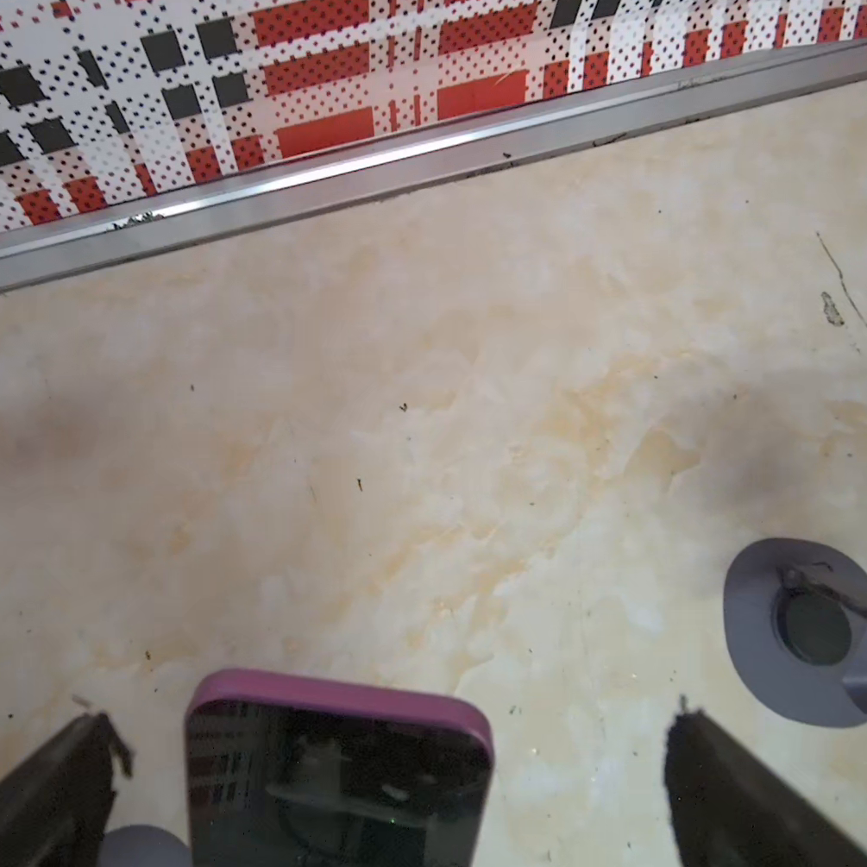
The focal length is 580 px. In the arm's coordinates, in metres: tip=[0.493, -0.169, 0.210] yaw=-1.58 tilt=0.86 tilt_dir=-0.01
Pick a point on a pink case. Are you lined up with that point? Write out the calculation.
Pink case: pixel (336, 804)
Going straight down, the gripper lands at: (382, 736)
Offset right in the image ≈ -0.011 m
Offset up in the image ≈ -0.015 m
Image right, in the arm's axes = (cos(yaw), sin(yaw)) = (cos(-1.58), sin(-1.58)) = (-0.009, -1.000)
Image up, in the arm's axes = (-sin(yaw), cos(yaw)) = (1.000, -0.009)
Move = offset right × image right + offset up × image up = -0.011 × (-0.009, -1.000) + (-0.015) × (1.000, -0.009) = (-0.015, 0.011) m
New position = tip + move = (0.493, -0.169) + (-0.015, 0.011) = (0.478, -0.158) m
Length of the move = √((-0.015)² + 0.011²) = 0.019 m
Lined up (within 0.02 m)? 0.019 < 0.02, so yes
